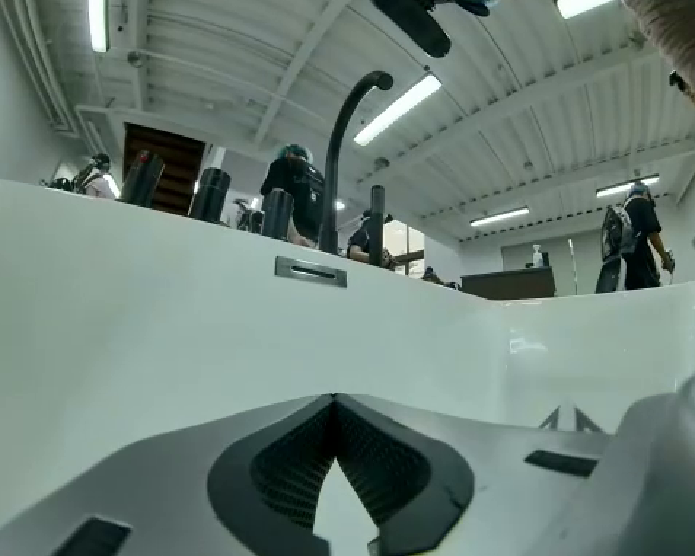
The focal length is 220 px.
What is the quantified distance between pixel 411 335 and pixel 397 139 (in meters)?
3.081

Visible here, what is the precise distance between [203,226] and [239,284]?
3.22 inches

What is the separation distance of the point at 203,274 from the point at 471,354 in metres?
0.613

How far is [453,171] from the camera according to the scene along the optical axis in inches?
123.37

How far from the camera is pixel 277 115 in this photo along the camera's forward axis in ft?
7.674

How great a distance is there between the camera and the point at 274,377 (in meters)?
0.241

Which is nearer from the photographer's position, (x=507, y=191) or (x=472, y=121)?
(x=472, y=121)

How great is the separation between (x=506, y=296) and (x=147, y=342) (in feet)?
4.137

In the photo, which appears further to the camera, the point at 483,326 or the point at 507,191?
the point at 507,191

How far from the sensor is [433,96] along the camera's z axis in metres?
1.937

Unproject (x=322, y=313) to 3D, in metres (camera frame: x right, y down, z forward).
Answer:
(-0.034, 0.049, 0.294)

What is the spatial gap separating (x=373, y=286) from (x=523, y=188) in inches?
173.27

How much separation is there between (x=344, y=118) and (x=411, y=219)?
178.59 inches

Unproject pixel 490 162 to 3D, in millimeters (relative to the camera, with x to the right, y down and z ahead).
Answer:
(2171, -1748, 2781)

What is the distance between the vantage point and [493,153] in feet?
8.516

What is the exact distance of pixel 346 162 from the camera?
10.615 ft

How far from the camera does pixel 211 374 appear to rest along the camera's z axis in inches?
7.96

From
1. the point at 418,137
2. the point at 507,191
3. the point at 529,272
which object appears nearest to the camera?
the point at 529,272

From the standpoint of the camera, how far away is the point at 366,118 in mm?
2361

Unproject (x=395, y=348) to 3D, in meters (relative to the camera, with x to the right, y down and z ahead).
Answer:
(0.083, 0.121, 0.362)

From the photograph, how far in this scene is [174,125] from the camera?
201.9cm

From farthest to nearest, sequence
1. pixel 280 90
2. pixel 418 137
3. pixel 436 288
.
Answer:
pixel 418 137
pixel 280 90
pixel 436 288

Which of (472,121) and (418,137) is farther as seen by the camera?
(418,137)
